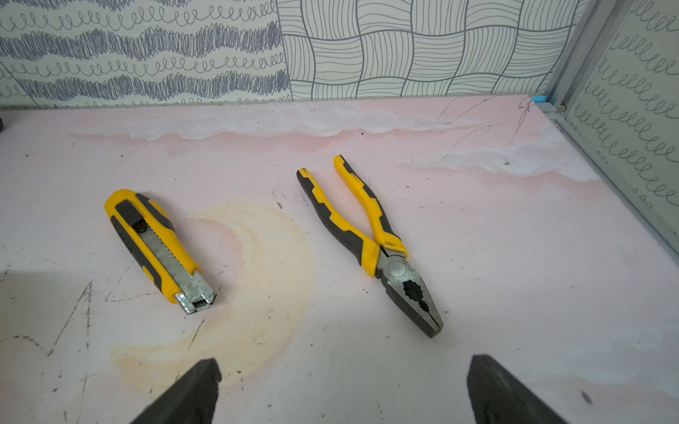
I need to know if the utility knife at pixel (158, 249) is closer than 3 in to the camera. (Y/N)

N

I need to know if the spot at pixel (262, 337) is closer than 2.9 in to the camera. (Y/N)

N

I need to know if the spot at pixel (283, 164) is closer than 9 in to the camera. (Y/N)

N

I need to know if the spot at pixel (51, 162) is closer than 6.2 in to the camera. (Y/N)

N

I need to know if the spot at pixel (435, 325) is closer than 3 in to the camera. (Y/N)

N

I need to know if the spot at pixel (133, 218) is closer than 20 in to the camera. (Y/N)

Y

